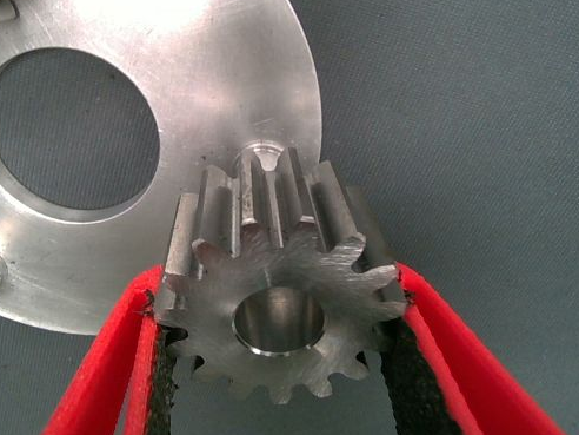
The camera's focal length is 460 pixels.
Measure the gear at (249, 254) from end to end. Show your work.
Actual size ≈ 4.3 cm
Opposite edges: (202, 180), (328, 376)
Size in the image = √((328 − 202)² + (376 − 180)²) = 233 px
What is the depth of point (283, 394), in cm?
8.3
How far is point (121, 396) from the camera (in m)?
0.07
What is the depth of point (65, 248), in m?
0.13
